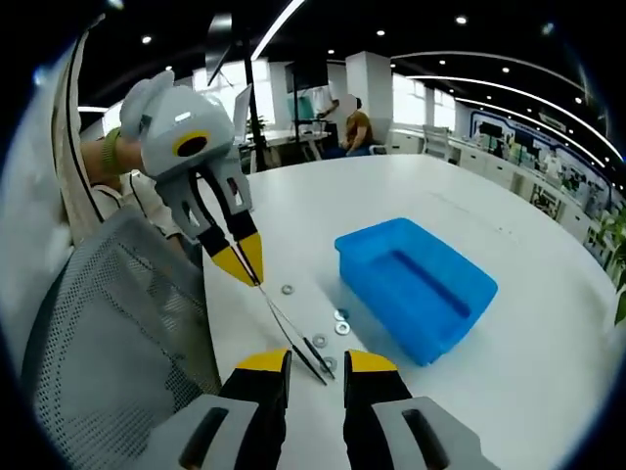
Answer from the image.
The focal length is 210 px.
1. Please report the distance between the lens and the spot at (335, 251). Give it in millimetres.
303 mm
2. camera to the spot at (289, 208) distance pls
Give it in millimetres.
430 mm
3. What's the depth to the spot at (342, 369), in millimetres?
163 mm
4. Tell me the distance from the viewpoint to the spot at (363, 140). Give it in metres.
1.947 m
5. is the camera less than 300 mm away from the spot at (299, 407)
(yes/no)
yes
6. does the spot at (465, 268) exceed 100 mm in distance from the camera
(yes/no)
yes
